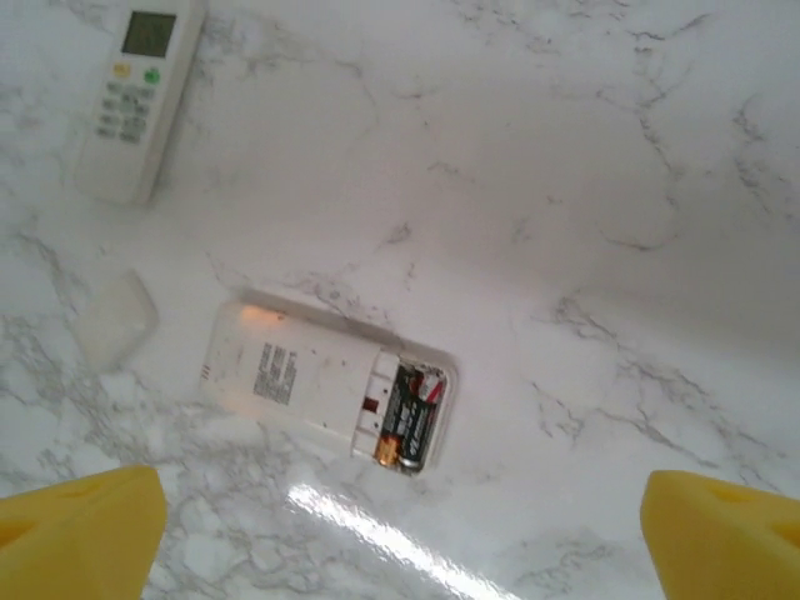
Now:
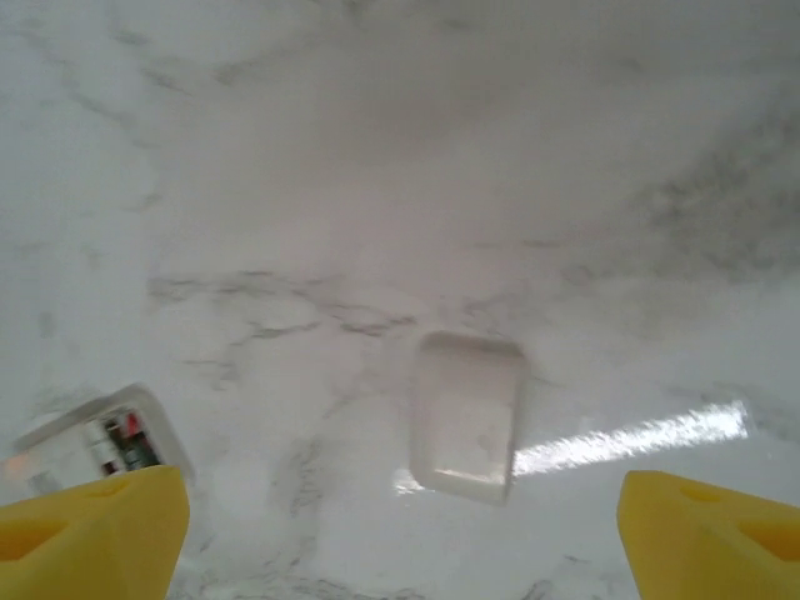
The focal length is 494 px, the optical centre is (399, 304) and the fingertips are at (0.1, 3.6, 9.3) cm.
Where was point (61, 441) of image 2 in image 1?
[337, 343]
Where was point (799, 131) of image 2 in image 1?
out of view
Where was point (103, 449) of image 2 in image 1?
[381, 386]
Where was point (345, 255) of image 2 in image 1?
out of view
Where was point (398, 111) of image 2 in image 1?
out of view
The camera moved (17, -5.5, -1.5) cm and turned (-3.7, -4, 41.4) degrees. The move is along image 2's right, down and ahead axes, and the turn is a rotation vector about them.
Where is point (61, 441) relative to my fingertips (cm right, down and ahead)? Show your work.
In image 1: (337, 343)
Lens distortion: small
Corrected for the turn = (337, 343) rotated by (3.7, 4, -41.4) degrees = (399, 333)
Shift in x = 399 - 61 = 338 px
Pixels from centre = 399 - 399 = 0 px
Depth = (focal length * move right - pixels from centre * move ahead) / shift = (494 * 17 - 0 * (-1.5)) / 338 = (8398 - 0) / 338 = 8398 / 338 = 24.8 cm
Right of the camera ≈ -17.2 cm
Down from the camera ≈ 7.0 cm
Offset = (right, down, depth) - fingertips = (-17.2, 7.0, 24.8) - (0.1, 3.6, 9.3) = (-17.3, 3.4, 15.5) cm
Would closing now pinch that exact spot? no
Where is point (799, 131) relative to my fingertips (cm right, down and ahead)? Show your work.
In image 1: out of view, so can't triangulate
Estimated depth ≈ 12.4 cm
Right of the camera ≈ 10.2 cm
Down from the camera ≈ -4.4 cm
Offset = (right, down, depth) - fingertips = (10.2, -4.4, 12.4) - (0.1, 3.6, 9.3) = (10.1, -8.0, 3.1) cm
Would closing now pinch that exact spot? no
